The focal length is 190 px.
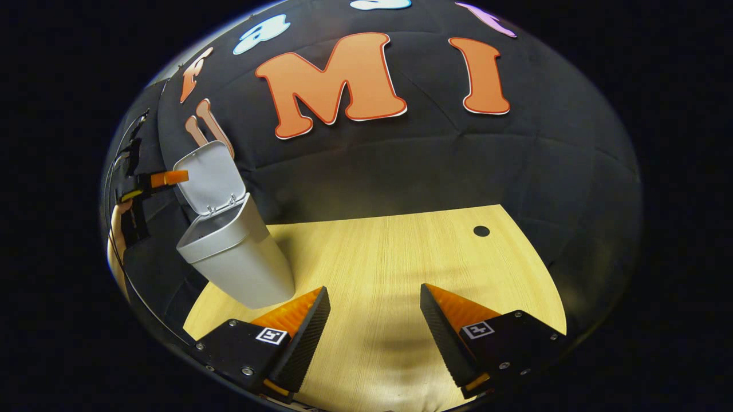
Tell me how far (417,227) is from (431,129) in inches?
13.37

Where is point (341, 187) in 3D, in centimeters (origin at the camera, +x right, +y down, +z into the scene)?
(-7.9, -8.1, 55.6)

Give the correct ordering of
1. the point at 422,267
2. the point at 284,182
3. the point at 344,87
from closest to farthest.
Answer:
the point at 344,87
the point at 422,267
the point at 284,182

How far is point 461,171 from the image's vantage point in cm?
47.7

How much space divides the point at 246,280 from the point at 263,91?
56.5 cm

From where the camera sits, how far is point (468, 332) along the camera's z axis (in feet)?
0.201

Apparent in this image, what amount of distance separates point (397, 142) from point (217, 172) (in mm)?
485

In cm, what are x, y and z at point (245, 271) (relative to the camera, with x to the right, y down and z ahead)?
(-26.7, 15.0, 32.0)

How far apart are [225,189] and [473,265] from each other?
0.693 m

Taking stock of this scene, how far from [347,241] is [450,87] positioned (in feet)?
1.938

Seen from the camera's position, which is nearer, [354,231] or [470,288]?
[470,288]

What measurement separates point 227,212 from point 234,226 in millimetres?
187

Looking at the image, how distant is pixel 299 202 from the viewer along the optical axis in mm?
611

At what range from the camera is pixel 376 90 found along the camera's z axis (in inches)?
13.57

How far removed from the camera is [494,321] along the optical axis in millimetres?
63

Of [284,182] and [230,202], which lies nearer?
[230,202]

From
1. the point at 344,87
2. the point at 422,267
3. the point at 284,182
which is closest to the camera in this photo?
the point at 344,87

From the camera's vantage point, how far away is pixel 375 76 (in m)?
0.320

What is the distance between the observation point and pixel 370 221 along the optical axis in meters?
0.641

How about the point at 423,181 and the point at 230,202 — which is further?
the point at 423,181

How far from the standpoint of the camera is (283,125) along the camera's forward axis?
0.420 meters

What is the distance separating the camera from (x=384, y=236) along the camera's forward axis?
1.867 ft

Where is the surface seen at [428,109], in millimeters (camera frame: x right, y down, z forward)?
(149, -281, 366)
